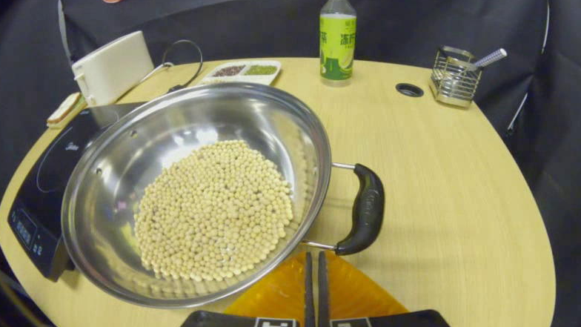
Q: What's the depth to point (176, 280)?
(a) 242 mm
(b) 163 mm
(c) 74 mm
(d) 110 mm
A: b
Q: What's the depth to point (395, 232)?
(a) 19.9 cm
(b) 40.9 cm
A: a
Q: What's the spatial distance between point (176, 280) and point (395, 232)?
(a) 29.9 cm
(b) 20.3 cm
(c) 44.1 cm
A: b
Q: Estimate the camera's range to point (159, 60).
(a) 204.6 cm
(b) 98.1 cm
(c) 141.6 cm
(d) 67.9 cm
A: d
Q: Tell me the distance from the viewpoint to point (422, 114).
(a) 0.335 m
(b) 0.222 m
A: a
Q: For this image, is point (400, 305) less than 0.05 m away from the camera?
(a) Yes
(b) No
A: b
